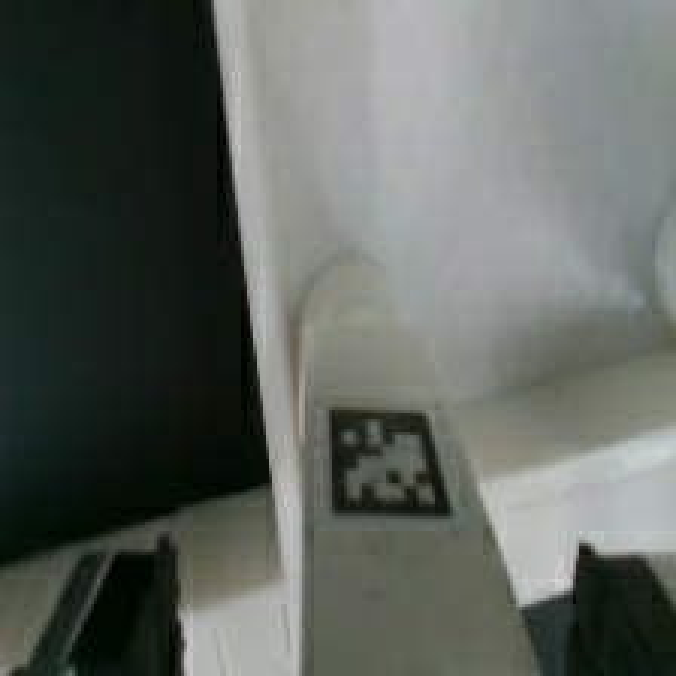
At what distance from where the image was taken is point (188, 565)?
0.146 m

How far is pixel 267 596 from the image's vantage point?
13.6 centimetres

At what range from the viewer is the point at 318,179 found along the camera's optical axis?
0.141 m

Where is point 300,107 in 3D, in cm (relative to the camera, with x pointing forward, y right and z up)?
(13.6, -1.2, 3.6)

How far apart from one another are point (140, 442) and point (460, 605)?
0.385 ft

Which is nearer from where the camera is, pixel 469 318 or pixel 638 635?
pixel 638 635

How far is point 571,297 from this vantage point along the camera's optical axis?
156mm

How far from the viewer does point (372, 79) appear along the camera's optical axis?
5.36 inches

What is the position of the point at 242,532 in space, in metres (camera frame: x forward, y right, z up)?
(0.151, -0.032, -0.036)

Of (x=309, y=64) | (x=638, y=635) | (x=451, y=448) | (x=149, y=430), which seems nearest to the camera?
(x=638, y=635)

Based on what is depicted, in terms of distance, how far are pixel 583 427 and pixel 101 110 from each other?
15.0 cm

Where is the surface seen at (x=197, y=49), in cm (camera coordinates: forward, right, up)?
(13.1, -4.0, 4.4)

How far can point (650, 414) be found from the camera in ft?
0.478

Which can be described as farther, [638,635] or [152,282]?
[152,282]

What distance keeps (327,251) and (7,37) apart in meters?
0.092

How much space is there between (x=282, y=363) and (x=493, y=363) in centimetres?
7.4

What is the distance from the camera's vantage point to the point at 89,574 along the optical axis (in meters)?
0.075

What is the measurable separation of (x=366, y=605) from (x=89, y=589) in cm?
4.2

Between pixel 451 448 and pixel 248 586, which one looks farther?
pixel 248 586

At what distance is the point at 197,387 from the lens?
0.501 feet

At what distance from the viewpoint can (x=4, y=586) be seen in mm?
152

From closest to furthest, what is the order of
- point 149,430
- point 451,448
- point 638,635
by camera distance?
point 638,635, point 451,448, point 149,430
